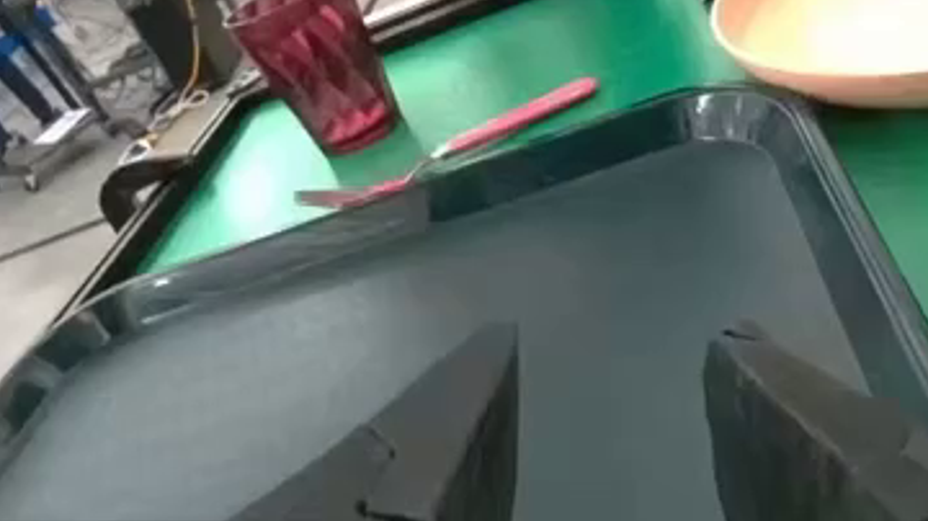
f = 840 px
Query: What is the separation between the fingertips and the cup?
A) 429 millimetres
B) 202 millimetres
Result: A) 429 millimetres
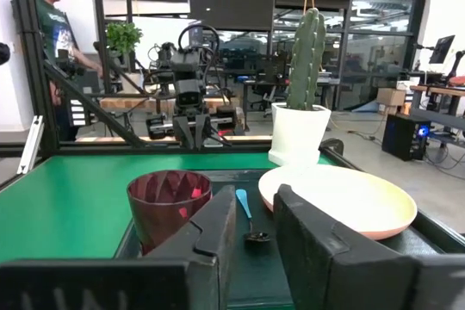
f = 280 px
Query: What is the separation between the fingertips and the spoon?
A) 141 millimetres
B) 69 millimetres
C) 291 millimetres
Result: C) 291 millimetres
